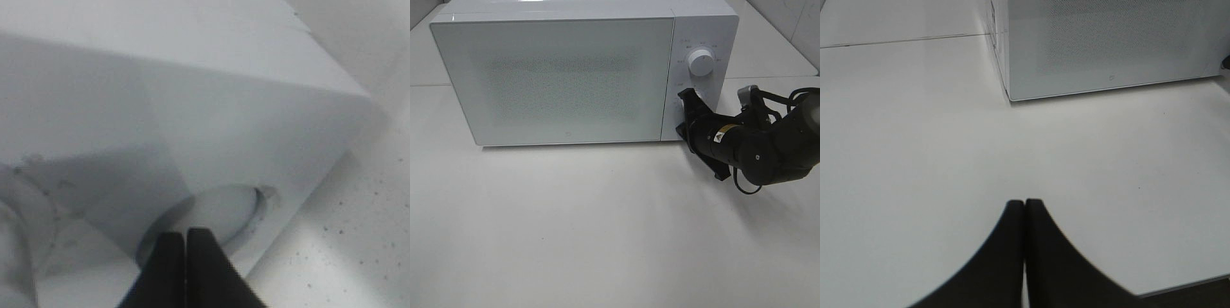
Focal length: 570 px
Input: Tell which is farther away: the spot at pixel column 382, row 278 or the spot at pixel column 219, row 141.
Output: The spot at pixel column 382, row 278.
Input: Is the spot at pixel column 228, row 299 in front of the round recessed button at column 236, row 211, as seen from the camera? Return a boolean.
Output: True
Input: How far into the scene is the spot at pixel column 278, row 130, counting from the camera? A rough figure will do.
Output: About 12 centimeters.
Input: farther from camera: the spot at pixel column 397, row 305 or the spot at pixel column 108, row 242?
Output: The spot at pixel column 397, row 305.
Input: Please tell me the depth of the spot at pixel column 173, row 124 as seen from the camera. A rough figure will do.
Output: About 10 centimeters.
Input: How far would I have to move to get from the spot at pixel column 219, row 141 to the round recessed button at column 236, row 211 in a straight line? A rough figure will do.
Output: About 3 centimeters.
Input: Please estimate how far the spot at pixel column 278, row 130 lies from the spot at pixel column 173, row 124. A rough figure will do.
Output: About 3 centimeters.
